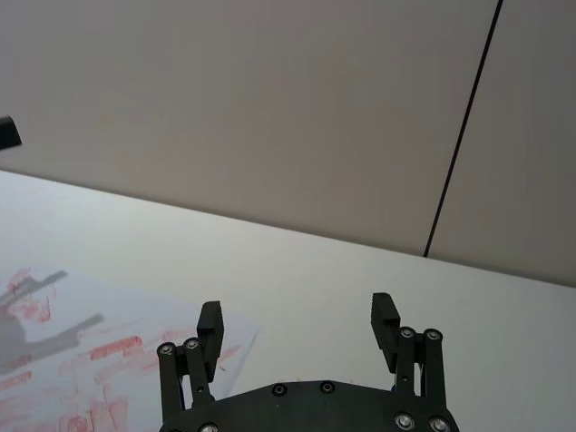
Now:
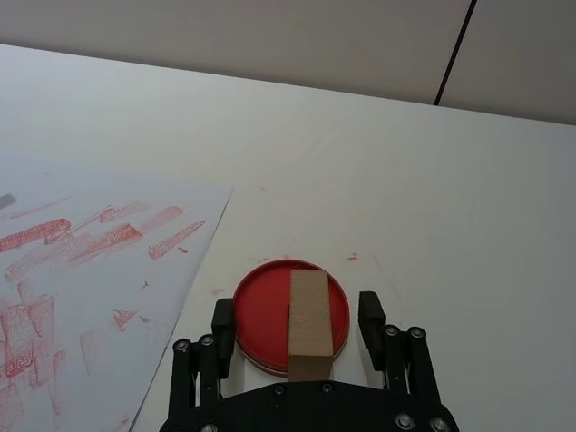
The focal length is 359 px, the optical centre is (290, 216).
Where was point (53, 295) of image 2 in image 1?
[128, 397]
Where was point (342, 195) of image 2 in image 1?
[345, 331]
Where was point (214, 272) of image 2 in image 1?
hidden
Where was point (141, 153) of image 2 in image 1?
[195, 286]
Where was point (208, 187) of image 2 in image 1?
[244, 317]
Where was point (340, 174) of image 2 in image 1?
[345, 313]
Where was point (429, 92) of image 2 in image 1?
[419, 243]
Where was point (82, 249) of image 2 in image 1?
[150, 362]
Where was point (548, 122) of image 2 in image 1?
[516, 275]
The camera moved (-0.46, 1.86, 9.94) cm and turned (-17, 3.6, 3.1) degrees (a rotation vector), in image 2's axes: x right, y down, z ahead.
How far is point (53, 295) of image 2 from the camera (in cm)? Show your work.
Match in image 1: (128, 397)
Lens distortion: small
Without the rotation = (128, 397) rotated by (17, -3.6, -3.1) degrees = (124, 289)
Shift in x = 124 − 53 = 71 px
Pixels from centre = 124 − 290 = -166 px
Depth = (focal length × move right − pixels from centre × move ahead) ÷ shift = (359 × (-0.46) − (-166) × 9.94) ÷ 71 = (-165.14 − (-1650.04)) ÷ 71 = 1484.9 ÷ 71 = 20.9 cm
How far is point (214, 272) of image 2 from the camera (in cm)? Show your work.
Match in image 1: hidden, so can't triangulate
Depth by eye ≈ 22.0 cm
